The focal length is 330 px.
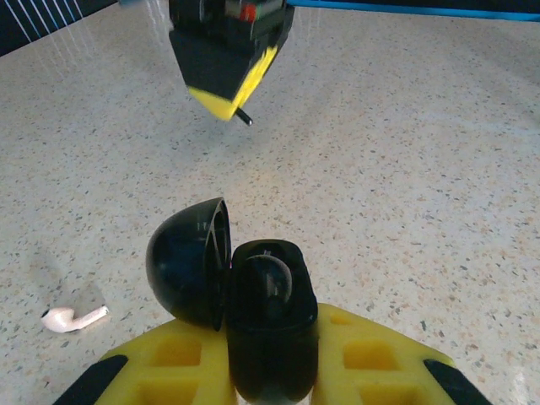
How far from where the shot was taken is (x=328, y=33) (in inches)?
17.92

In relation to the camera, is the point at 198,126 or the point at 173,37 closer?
the point at 173,37

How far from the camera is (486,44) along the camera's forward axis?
39.7 cm

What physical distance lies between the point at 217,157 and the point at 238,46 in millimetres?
107

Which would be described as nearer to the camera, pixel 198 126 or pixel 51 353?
pixel 51 353

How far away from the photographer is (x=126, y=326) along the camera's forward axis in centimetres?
18.7

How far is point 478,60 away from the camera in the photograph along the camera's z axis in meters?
0.37

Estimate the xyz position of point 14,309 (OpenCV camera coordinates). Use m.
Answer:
(-0.156, 0.066, 0.199)

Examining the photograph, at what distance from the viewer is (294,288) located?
7.3 cm

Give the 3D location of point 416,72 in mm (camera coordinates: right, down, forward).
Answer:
(162, -143, 361)

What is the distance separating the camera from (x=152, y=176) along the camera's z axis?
0.27m

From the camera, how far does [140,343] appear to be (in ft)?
0.21

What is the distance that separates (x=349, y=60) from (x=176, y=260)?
1.293 feet

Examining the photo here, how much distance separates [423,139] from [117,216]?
257mm

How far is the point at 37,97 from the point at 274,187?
0.33 m

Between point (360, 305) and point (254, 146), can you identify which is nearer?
point (360, 305)

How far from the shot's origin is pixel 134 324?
18.7cm

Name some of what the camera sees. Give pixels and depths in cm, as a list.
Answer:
- whitish earbud (61, 320): 18.0 cm
- charging case (270, 329): 6.1 cm
